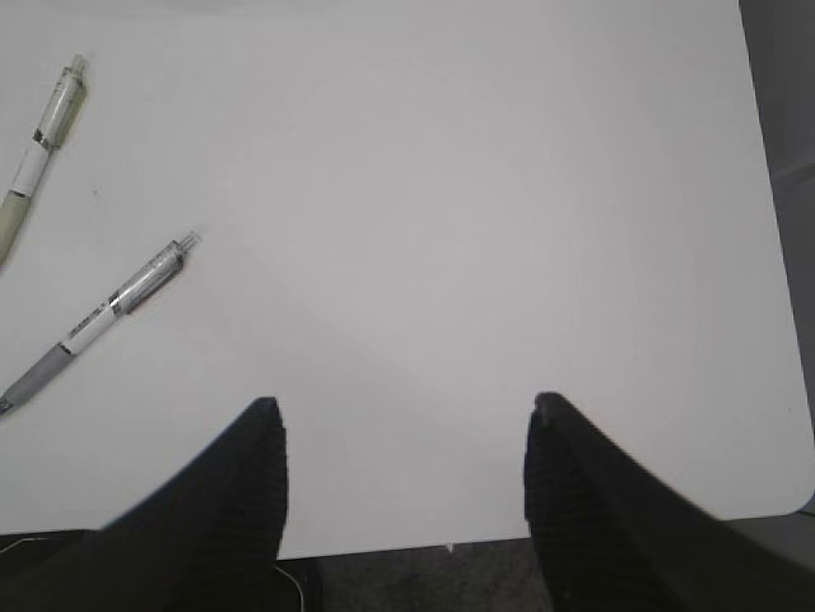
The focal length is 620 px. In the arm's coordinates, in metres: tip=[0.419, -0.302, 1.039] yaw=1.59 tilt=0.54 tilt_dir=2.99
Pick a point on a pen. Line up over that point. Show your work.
Pen: pixel (168, 262)
Spot straight below the gripper: (351, 368)
Gap right in the image ≈ -0.108 m
Gap up in the image ≈ 0.063 m
Image right, in the arm's axes = (cos(yaw), sin(yaw)) = (cos(1.59), sin(1.59)) = (-0.019, 1.000)
Image up, in the arm's axes = (-sin(yaw), cos(yaw)) = (-1.000, -0.019)
Move = gap right · image right + gap up · image up = -0.108 · (-0.019, 1.000) + 0.063 · (-1.000, -0.019) = (-0.061, -0.109) m
Goal = tip + move = (0.419, -0.302) + (-0.061, -0.109) = (0.358, -0.411) m
Distance to move = √((-0.061)² + (-0.109)²) = 0.125 m
Lined up before moving (within 0.02 m)? 0.125 ≥ 0.02, so no
